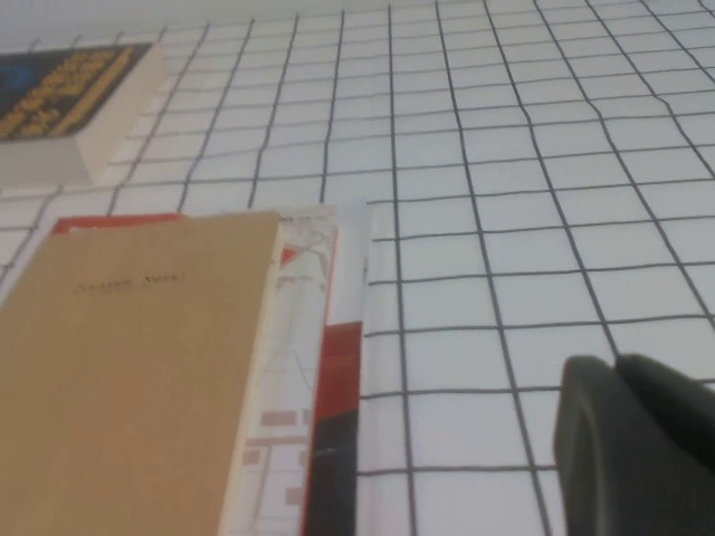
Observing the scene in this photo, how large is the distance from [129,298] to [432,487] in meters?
0.169

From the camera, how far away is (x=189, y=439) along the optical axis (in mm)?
258

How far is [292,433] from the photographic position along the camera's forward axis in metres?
0.266

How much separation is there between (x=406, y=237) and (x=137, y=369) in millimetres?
169

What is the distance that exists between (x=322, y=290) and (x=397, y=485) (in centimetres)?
10.6

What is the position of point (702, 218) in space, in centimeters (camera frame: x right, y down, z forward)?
(19.1, -3.1, 36.9)

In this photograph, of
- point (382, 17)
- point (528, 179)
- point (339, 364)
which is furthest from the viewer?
point (382, 17)

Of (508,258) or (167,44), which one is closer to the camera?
(508,258)

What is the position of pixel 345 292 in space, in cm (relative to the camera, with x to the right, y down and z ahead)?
(-0.1, 0.9, 35.5)

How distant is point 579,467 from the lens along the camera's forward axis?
105 millimetres

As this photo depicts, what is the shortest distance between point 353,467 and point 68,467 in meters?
0.108

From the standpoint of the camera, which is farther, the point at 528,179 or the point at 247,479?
the point at 528,179

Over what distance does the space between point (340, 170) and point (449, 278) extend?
0.137m

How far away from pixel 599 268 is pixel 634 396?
0.265m

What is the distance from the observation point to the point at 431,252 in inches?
14.73

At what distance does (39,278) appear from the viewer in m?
0.352

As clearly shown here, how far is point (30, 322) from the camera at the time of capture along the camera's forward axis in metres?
0.325

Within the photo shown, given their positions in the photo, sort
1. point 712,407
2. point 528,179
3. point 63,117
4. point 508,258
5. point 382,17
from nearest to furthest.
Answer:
point 712,407 → point 508,258 → point 528,179 → point 63,117 → point 382,17

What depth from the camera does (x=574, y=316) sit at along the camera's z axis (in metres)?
0.323

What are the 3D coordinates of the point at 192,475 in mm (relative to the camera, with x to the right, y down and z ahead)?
(-56, 72, 246)

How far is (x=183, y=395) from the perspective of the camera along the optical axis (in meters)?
0.275

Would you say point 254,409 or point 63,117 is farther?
point 63,117

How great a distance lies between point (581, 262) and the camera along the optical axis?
35.3 cm
